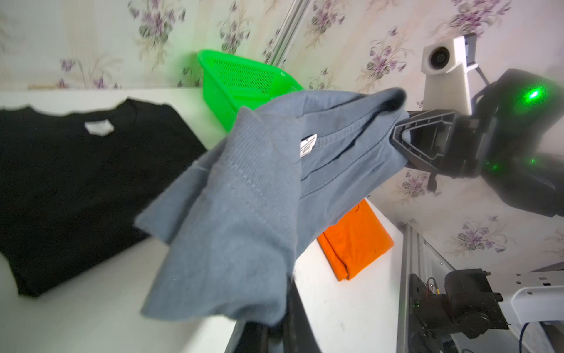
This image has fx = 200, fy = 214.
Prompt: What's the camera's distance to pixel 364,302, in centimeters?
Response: Depth: 39.0 centimeters.

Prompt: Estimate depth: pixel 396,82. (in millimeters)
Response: Its depth is about 608 millimeters.

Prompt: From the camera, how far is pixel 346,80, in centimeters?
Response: That's 67.3 centimeters.

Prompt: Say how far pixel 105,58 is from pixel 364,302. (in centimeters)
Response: roughly 66.8 centimeters

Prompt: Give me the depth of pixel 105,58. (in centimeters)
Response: I'd say 37.4 centimeters.

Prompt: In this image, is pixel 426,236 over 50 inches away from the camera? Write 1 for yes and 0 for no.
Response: 0

